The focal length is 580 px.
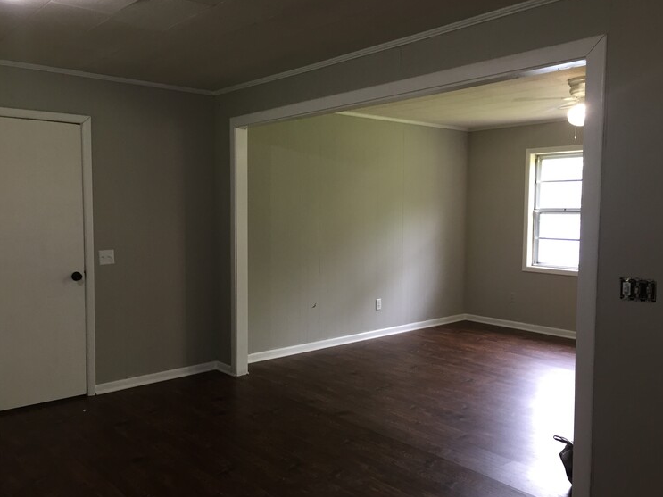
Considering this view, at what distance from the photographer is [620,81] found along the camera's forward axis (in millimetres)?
2534

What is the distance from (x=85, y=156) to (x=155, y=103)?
748 mm

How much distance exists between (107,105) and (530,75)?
3.19 m

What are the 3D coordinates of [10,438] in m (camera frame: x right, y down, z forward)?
(-2.02, 1.19, 3.65)

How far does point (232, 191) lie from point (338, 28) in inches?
82.2

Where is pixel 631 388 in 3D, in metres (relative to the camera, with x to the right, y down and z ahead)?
(1.32, 0.61, 2.55)

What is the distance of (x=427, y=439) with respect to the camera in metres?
3.66

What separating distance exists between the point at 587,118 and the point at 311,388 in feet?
9.79

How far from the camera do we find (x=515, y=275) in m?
7.03

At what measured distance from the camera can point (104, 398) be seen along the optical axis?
14.6ft

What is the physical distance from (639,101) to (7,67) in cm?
397

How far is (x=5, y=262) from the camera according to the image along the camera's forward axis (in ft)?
13.5

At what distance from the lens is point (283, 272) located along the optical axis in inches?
223

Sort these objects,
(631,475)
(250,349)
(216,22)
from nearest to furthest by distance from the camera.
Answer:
(631,475)
(216,22)
(250,349)

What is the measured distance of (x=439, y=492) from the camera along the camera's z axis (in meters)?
2.97

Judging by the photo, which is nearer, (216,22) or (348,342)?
(216,22)

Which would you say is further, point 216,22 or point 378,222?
point 378,222

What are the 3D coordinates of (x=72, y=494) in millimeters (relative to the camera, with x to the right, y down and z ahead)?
(-1308, 1245, 2938)

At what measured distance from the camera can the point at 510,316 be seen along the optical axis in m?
7.11

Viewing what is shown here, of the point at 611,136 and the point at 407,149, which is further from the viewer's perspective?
the point at 407,149

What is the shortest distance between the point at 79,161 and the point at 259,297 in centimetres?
198

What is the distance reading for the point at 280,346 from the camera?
18.6 ft

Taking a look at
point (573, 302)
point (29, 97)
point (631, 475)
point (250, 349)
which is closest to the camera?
point (631, 475)
